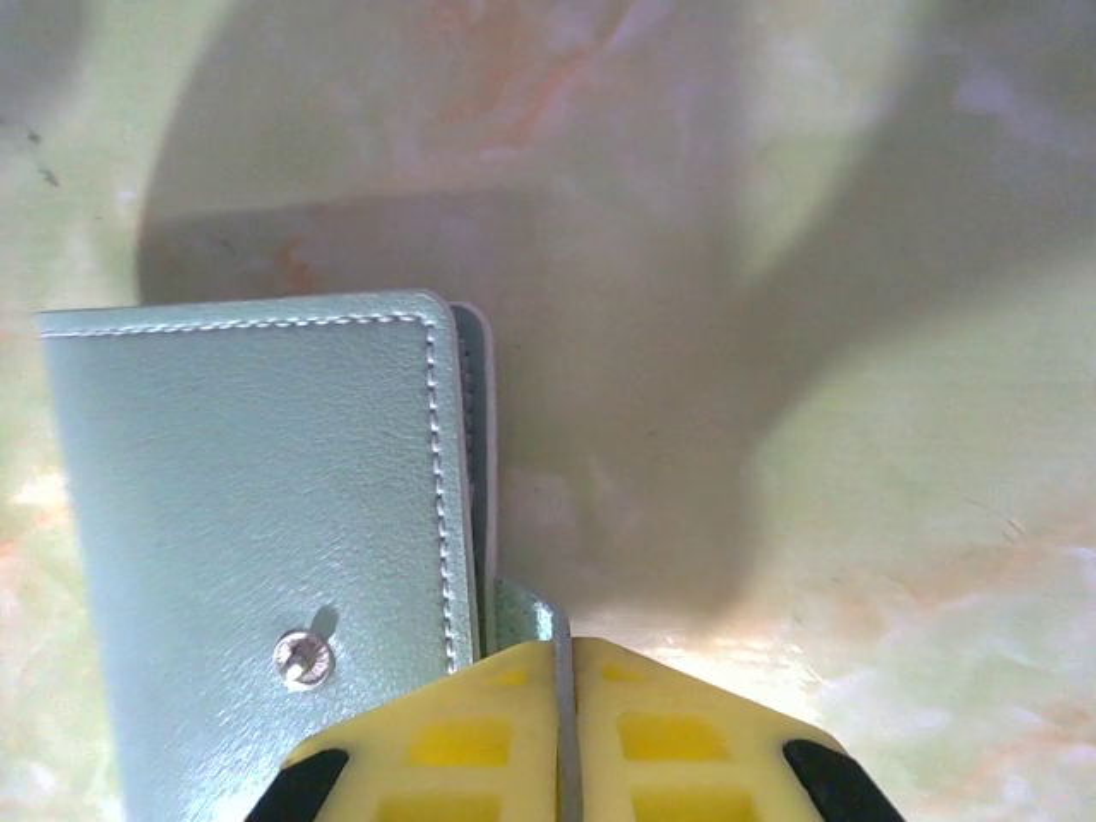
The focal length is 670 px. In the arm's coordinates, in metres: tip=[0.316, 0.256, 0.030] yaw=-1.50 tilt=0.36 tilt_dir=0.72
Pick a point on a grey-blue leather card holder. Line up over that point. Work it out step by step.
Grey-blue leather card holder: at (268, 454)
Spot straight below the gripper: (590, 609)
Gap right in the image ≈ -0.040 m
Gap up in the image ≈ 0.032 m
Image right, in the arm's axes = (cos(yaw), sin(yaw)) = (cos(-1.50), sin(-1.50)) = (0.071, -0.997)
Image up, in the arm's axes = (-sin(yaw), cos(yaw)) = (0.997, 0.071)
Move = gap right × image right + gap up × image up = -0.040 × (0.071, -0.997) + 0.032 × (0.997, 0.071) = (0.029, 0.042) m
New position = tip + move = (0.316, 0.256) + (0.029, 0.042) = (0.345, 0.298) m
Length of the move = √(0.029² + 0.042²) = 0.051 m
Lined up before the move (within 0.02 m)? 0.051 ≥ 0.02, so no
